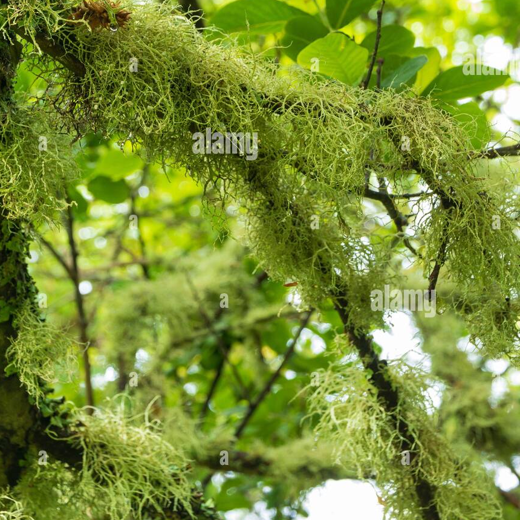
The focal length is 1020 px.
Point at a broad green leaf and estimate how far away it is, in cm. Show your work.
Position in the image: (255, 15)
Opposite edges: (212, 19), (305, 12)
Span in the image = √((305 − 212)² + (19 − 12)²) = 93 px
Physical span ≈ 6.8 cm
Distance = focal length × physical span / span in the image = 1020 × 6.8 / 93 = 74.6 cm
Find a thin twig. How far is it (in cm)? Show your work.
Position in the image: (80, 309)
Opposite edges: (69, 204), (92, 407)
Span in the image = √((92 − 69)² + (407 − 204)²) = 204 px
Physical span ≈ 21.1 cm
Distance = focal length × physical span / span in the image = 1020 × 21.1 / 204 = 105.5 cm
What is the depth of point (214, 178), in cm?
64.7
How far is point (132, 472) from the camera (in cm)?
73.5
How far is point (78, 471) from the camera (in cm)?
73.2
